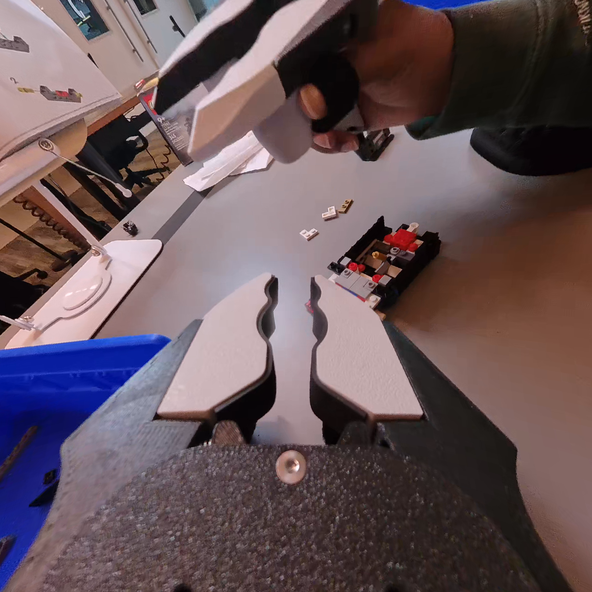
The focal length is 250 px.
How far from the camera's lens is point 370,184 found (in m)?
0.31

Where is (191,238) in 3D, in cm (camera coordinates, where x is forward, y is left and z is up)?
(37.5, 15.8, 8.7)

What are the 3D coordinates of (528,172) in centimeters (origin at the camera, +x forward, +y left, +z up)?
(23.5, -22.1, 11.7)

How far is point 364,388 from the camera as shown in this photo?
6.9 cm

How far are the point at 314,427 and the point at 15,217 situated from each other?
4.86 meters

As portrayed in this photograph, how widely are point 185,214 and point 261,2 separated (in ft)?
1.11

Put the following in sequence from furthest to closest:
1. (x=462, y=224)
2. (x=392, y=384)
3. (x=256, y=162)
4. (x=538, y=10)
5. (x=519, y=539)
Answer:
(x=256, y=162) → (x=462, y=224) → (x=538, y=10) → (x=392, y=384) → (x=519, y=539)

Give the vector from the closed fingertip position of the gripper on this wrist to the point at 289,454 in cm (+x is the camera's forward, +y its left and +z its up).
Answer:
(-9.3, 0.0, -4.2)

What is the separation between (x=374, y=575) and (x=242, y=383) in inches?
1.79

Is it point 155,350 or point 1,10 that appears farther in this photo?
point 1,10

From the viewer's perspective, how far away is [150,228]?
0.44 m

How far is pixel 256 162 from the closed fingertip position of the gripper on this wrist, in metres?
0.38

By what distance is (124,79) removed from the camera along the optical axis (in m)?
3.88

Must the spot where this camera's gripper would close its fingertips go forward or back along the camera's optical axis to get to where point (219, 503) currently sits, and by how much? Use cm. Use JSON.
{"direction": "back", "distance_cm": 9.9}

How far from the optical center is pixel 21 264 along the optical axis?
255.9 cm

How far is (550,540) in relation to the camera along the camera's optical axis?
112 mm

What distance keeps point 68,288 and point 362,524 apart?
0.52m

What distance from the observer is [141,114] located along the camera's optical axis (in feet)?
5.35

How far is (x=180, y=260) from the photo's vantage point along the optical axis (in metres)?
0.35

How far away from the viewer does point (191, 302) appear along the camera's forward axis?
0.29 m

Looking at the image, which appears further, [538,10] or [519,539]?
[538,10]

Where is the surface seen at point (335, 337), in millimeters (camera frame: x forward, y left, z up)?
(86, -14, -14)

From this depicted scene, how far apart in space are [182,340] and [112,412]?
0.088 ft

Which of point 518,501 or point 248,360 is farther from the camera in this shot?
point 248,360

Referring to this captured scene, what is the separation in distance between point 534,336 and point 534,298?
0.101ft

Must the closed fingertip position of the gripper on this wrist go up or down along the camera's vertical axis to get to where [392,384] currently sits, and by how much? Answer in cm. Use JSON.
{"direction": "down", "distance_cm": 3.4}

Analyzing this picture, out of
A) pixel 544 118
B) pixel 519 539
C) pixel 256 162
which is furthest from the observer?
pixel 256 162
